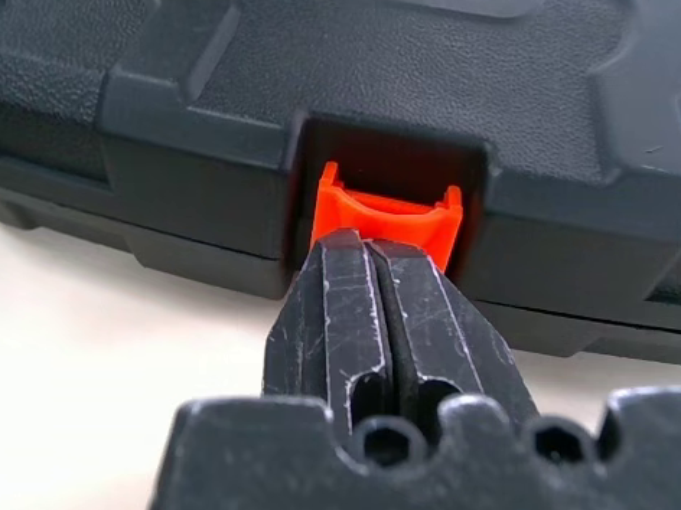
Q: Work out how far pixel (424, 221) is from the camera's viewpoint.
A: 10.7 centimeters
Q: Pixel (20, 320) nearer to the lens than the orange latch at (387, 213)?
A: no
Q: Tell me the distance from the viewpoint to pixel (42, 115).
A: 11.1 centimeters
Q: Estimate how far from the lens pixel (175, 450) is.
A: 4.5 centimeters
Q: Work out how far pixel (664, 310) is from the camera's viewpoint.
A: 12.2 centimeters
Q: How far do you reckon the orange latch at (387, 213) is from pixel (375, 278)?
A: 2.6 centimeters
